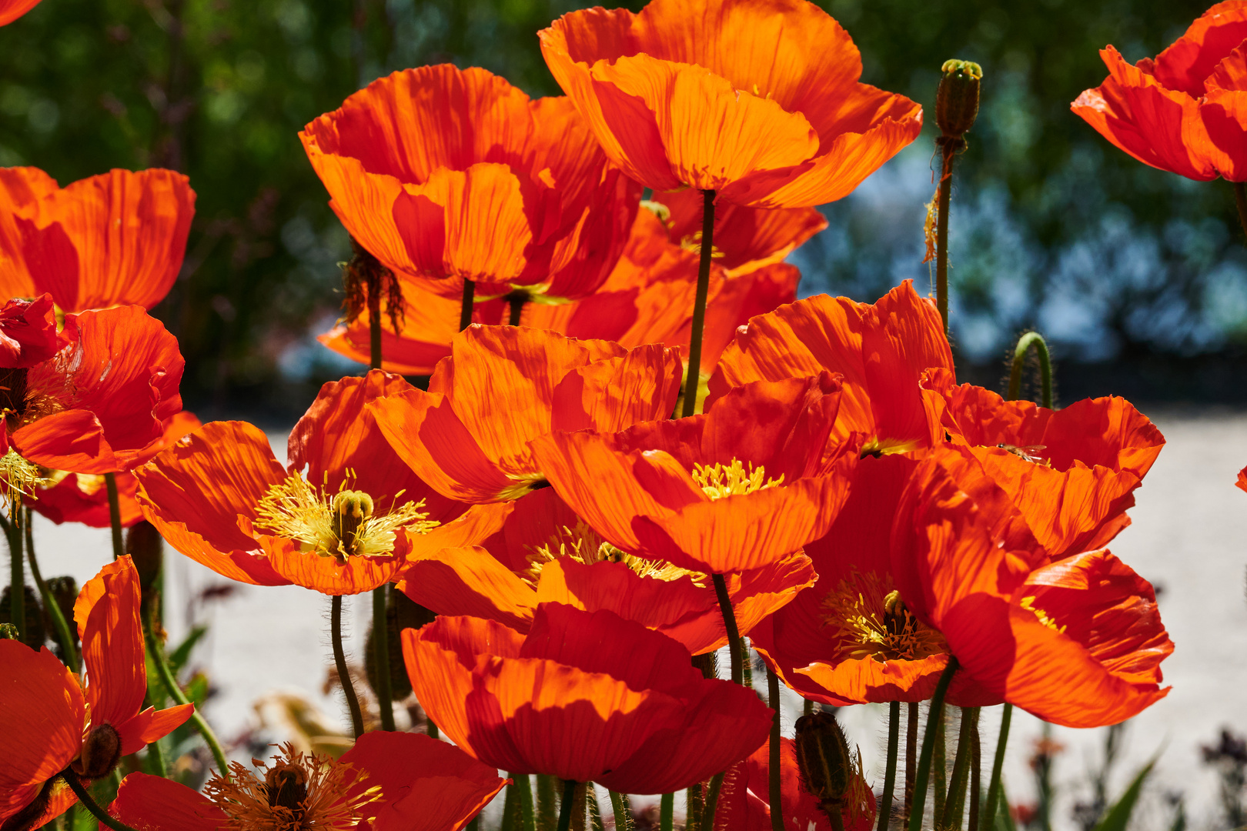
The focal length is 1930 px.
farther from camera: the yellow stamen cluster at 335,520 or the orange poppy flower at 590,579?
The yellow stamen cluster.

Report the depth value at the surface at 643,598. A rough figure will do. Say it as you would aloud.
Thirty-nine centimetres.

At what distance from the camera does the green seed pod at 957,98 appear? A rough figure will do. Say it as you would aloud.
Forty-seven centimetres.

